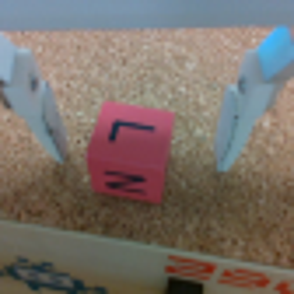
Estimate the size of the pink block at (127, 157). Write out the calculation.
Real size ≈ 4.2 cm
Endpoints: (121, 193), (136, 106)
Apparent size = √((136 − 121)² + (193 − 106)²) = 88 px
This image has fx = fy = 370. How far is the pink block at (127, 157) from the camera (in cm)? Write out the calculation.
Depth = focal length × real size / apparent size = 370 × 4.2 / 88 = 17.7 cm
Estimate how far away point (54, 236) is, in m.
0.19
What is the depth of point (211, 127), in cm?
21.7
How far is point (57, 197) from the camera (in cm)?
18.8
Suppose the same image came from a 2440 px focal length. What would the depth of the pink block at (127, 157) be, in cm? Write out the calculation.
Depth = focal length × real size / apparent size = 2440 × 4.2 / 88 = 116.5 cm
